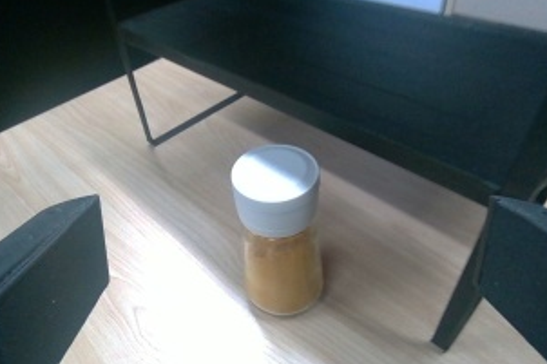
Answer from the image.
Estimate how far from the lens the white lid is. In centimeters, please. Close to 29.2 centimetres.
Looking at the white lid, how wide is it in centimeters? Maybe 5.9 centimetres.
